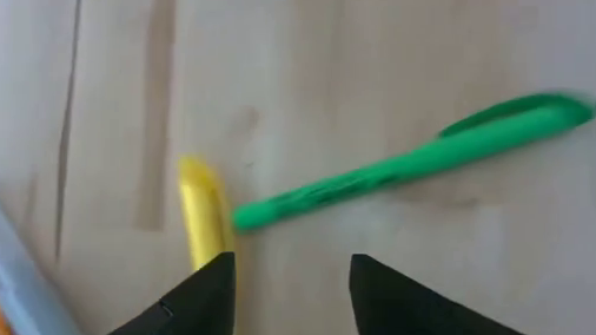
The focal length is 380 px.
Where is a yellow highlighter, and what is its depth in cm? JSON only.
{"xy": [202, 191], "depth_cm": 14.3}
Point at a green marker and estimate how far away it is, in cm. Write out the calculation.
Position in the image: (529, 118)
Edge pixels: (233, 215), (585, 100)
Span in the image = √((585 − 233)² + (215 − 100)²) = 370 px
Actual span ≈ 13.5 cm
Distance from the camera = focal length × actual span / span in the image = 380 × 13.5 / 370 = 13.9 cm
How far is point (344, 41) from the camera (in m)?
0.157
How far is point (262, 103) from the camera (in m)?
0.156
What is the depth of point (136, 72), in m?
0.162
